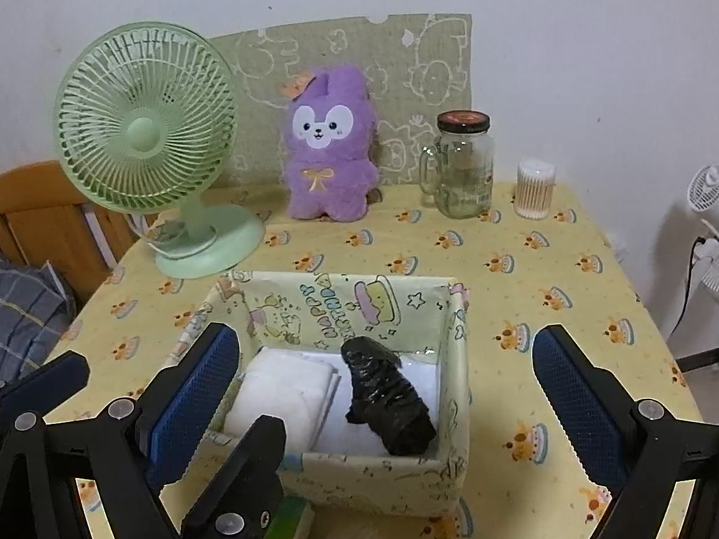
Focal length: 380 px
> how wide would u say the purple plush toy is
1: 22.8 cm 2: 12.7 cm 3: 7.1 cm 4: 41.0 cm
2
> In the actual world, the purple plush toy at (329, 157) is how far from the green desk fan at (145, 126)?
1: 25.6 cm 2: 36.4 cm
1
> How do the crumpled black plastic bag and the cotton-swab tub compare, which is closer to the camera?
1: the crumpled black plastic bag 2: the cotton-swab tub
1
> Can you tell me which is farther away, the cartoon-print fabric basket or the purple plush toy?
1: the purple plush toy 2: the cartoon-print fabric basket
1
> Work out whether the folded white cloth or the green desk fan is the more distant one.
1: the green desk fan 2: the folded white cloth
1
